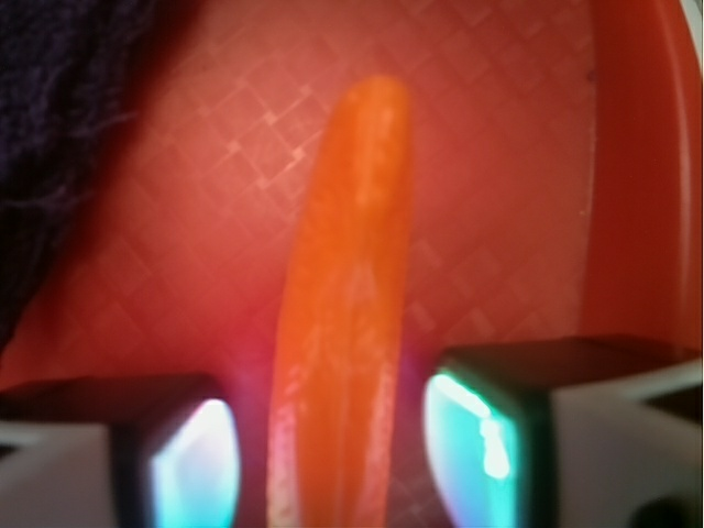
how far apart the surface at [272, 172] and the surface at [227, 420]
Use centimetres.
4.6 cm
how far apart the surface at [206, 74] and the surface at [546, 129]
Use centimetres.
6.6 cm
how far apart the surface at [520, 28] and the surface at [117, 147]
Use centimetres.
8.1 cm
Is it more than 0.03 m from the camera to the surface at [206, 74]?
Yes
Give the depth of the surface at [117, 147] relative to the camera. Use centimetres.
6.2 cm
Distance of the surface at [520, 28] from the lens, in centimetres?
6.8 cm
